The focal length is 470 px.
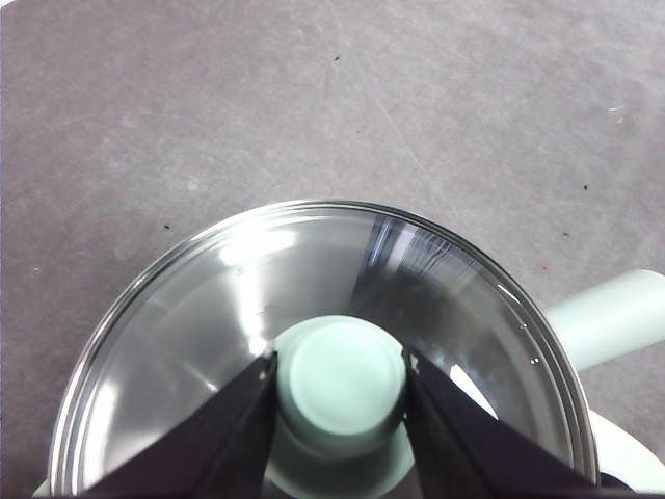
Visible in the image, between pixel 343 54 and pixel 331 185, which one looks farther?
pixel 343 54

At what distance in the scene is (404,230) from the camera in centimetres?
17.9

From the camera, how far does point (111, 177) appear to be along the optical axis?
1.169ft

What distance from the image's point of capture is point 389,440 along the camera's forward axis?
11.3 centimetres

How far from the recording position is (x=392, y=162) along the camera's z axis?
15.10 inches

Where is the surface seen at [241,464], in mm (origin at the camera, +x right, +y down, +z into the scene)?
(-19, 41, 90)

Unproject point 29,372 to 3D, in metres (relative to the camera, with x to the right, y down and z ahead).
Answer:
(-0.186, 0.073, 0.283)

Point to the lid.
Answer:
(311, 311)

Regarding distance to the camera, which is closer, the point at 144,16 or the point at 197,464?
the point at 197,464

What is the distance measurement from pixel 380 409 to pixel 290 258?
8.3 cm

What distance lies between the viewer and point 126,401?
15.0 centimetres

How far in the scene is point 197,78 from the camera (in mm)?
414

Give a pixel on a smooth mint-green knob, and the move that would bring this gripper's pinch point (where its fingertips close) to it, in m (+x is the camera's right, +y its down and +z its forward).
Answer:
[341,383], offset (-0.001, 0.001, -0.016)

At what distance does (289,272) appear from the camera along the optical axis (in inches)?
6.92

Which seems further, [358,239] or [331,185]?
[331,185]

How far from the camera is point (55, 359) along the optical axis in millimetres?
288

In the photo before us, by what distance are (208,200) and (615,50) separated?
1.393ft

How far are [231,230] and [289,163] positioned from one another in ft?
0.709

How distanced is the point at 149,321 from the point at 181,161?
0.237 metres
